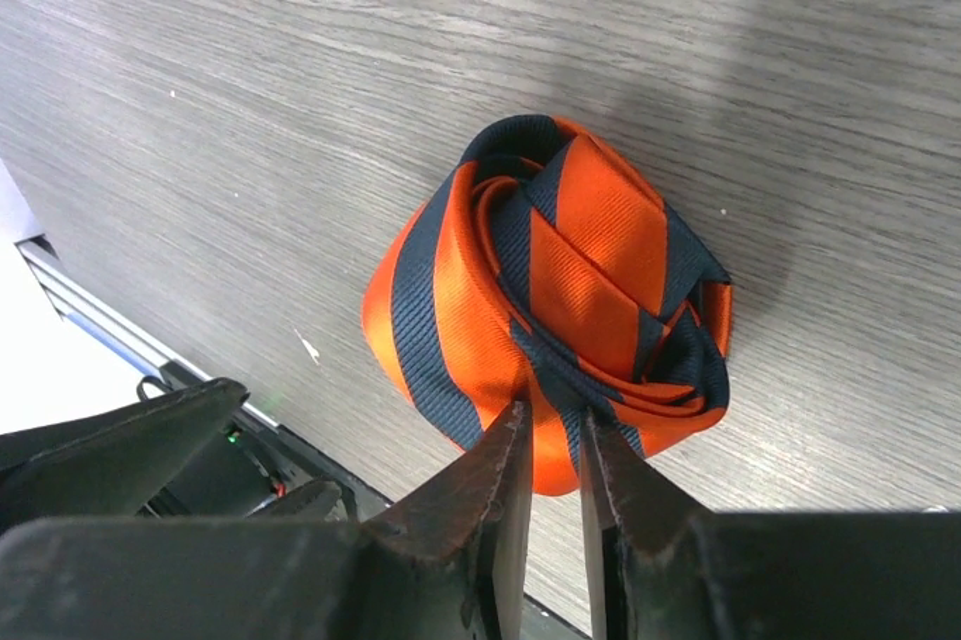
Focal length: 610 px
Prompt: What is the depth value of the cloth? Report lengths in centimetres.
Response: 12.8

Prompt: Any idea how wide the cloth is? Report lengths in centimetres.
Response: 7.8

